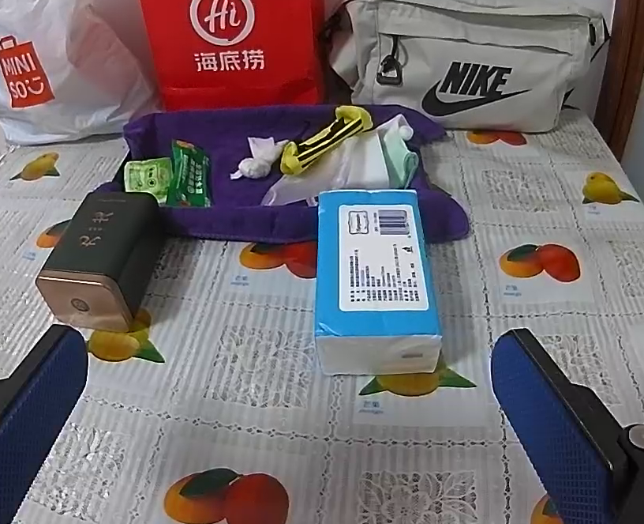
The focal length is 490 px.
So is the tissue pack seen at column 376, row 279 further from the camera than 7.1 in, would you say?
Yep
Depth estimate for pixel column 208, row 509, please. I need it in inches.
The depth is 11.5 in.
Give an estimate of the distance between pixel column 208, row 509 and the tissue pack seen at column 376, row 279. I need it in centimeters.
They're about 20.4 cm apart.
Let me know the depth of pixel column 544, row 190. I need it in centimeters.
I'd say 52.1 cm.
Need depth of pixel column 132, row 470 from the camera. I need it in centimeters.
I'd say 31.0 cm.
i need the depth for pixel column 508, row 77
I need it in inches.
Estimated at 21.8 in.
